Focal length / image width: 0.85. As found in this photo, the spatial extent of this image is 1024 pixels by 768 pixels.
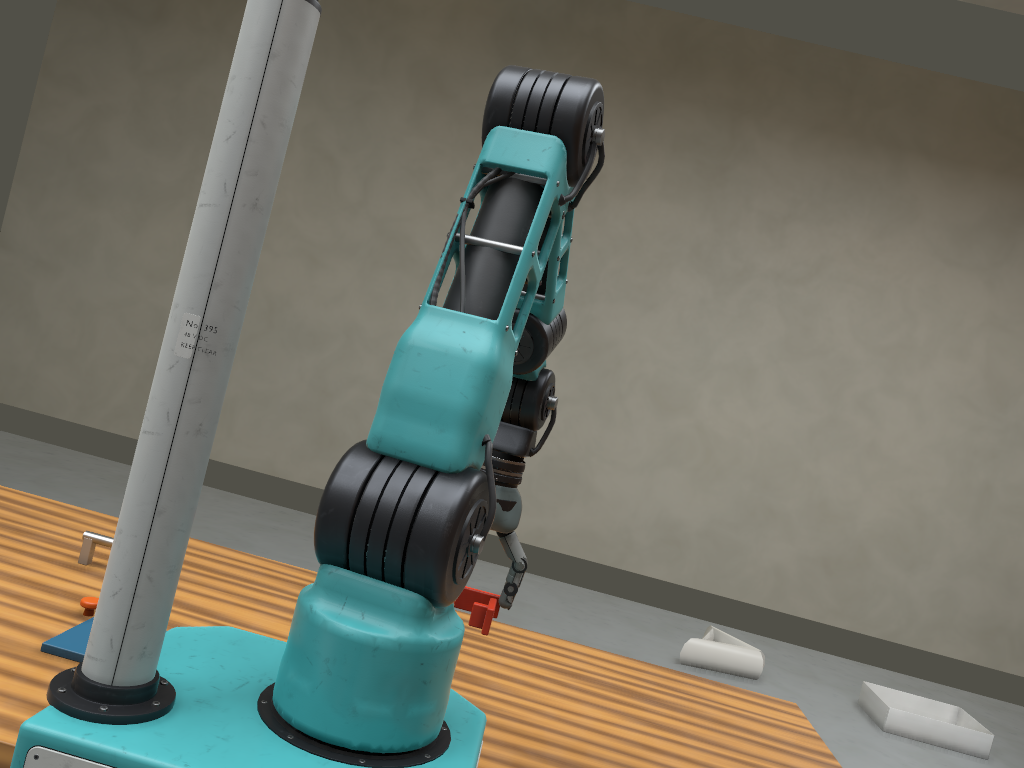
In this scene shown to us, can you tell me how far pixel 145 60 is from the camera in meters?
6.514

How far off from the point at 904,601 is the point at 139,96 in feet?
21.989

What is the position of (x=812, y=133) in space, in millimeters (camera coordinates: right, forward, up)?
(2148, 6226, 1790)

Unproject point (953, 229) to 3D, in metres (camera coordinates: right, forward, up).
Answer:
(3.127, 6.171, 1.094)

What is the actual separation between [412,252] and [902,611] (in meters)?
4.364

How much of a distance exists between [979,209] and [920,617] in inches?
115.03

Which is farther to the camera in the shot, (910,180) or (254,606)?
(910,180)

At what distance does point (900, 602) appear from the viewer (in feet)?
20.347

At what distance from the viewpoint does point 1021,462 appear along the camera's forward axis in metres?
6.149

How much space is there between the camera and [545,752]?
114.9 cm

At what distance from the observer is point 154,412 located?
632mm

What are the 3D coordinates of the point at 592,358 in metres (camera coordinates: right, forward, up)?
(0.584, 6.325, 0.185)

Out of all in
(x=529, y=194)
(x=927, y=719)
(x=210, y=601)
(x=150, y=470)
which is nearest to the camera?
(x=150, y=470)

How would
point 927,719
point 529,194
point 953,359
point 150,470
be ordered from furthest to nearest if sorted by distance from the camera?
1. point 953,359
2. point 927,719
3. point 529,194
4. point 150,470

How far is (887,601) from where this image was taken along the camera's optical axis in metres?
6.207

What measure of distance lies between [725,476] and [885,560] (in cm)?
127.2

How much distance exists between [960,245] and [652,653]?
3.835 meters

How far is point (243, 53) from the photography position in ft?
2.058

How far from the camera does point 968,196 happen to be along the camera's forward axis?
6.164m

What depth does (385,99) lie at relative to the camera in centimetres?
640.8

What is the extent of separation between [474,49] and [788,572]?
441.8 cm

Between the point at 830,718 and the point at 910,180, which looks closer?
the point at 830,718
